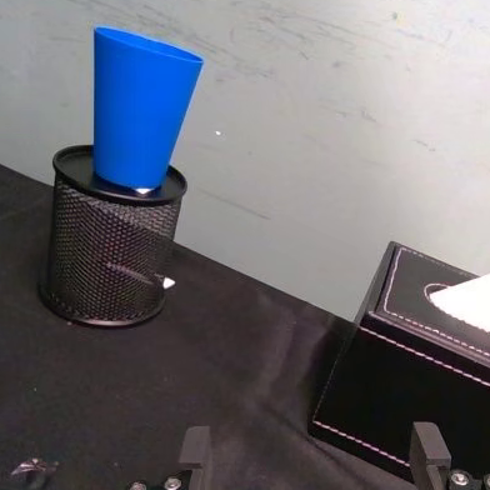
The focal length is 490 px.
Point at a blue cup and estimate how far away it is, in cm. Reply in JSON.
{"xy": [146, 78], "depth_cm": 26.5}
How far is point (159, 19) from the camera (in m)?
0.66
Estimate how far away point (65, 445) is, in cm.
24.6
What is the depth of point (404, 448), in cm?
28.6
